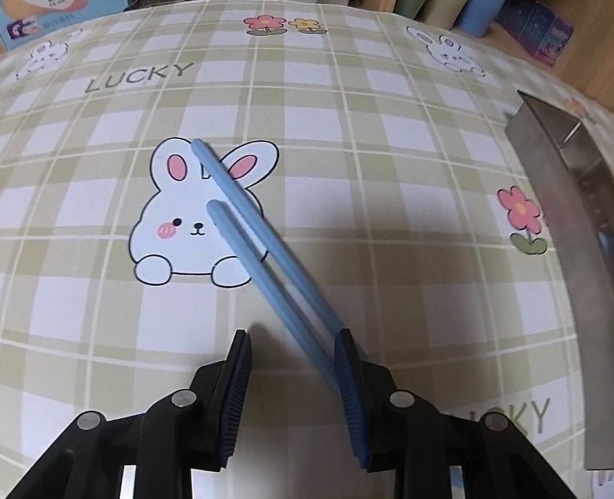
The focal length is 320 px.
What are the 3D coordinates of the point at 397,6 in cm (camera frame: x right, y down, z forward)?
(12.7, -32.6, 33.2)

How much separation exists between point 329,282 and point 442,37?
357 millimetres

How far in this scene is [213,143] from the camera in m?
0.178

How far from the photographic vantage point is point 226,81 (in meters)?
0.207

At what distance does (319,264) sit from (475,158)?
147 mm

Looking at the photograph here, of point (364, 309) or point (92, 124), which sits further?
point (92, 124)

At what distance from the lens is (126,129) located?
17.7 cm

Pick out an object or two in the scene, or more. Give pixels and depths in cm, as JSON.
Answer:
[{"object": "printed rabbit", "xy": [187, 227], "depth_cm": 15.1}, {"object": "steel utensil tray", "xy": [550, 200], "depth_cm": 18.2}, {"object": "worktop", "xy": [345, 116], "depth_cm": 20.1}]

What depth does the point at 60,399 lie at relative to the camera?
0.104m

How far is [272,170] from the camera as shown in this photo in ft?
0.567

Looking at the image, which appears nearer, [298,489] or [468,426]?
[468,426]

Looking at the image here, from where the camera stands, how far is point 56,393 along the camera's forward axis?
0.105 m

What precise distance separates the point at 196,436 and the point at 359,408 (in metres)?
0.041

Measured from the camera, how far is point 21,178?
15.2 centimetres

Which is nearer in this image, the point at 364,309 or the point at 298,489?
the point at 298,489

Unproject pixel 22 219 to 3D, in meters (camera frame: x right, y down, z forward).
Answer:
(-0.172, -0.019, 0.139)

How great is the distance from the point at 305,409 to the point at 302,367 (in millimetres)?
18

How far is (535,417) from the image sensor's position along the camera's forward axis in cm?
12.6
